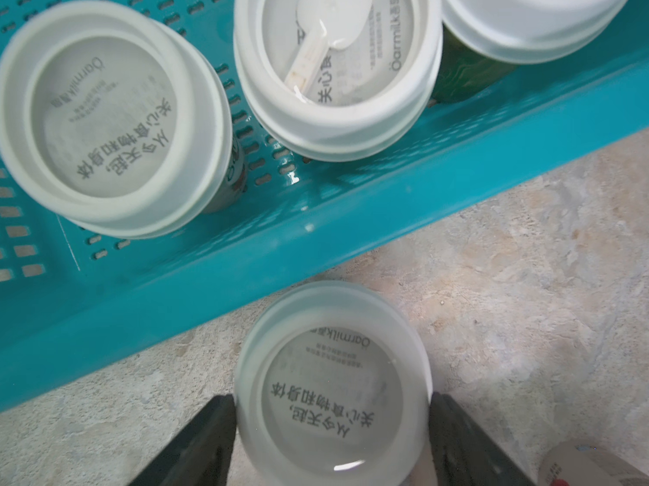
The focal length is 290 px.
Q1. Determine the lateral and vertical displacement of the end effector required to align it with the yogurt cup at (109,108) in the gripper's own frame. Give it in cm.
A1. Shift 7.2 cm to the left and 8.0 cm up.

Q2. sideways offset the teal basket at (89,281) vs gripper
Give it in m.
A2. Around 0.142 m to the left.

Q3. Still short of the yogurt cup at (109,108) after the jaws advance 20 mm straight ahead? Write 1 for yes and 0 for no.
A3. 1

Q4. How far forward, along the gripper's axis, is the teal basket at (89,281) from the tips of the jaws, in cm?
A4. 7.7 cm.

